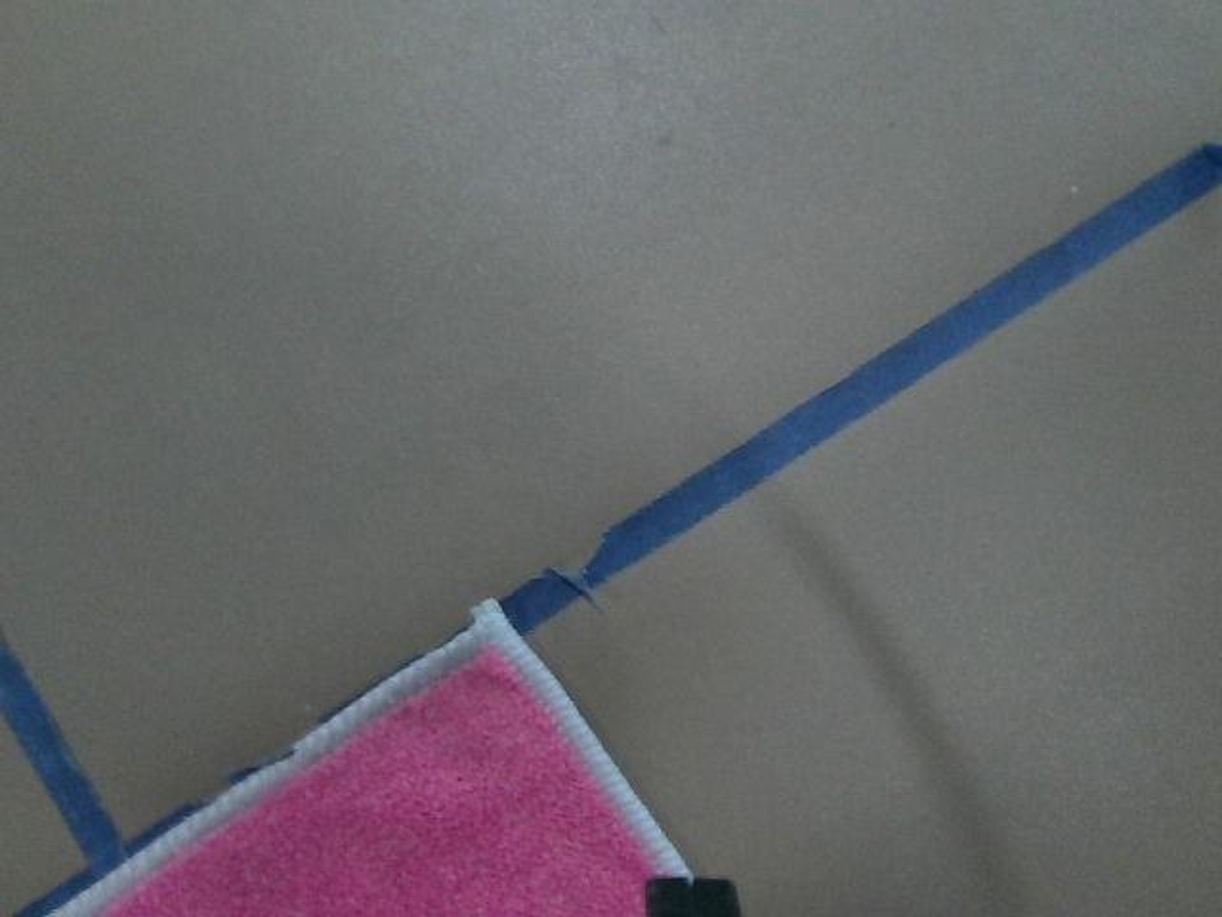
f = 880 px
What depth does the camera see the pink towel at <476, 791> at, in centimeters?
20.2 cm
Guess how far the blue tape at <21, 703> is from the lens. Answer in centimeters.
21.1 cm
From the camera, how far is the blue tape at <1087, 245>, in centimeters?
20.8 cm
